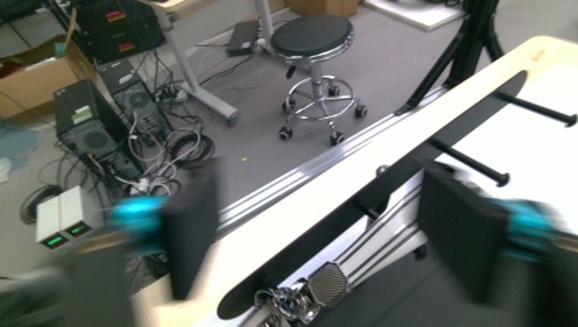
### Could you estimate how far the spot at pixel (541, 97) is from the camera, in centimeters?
Roughly 45.0 cm from the viewpoint.

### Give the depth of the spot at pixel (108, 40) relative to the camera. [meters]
Around 2.275 m.

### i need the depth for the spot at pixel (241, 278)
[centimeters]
I'd say 35.2 cm.

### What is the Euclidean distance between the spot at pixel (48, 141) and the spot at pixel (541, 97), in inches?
89.7 in

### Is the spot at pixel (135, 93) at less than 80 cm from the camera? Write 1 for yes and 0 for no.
0

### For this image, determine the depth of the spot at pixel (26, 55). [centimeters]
193.2 cm, roughly.

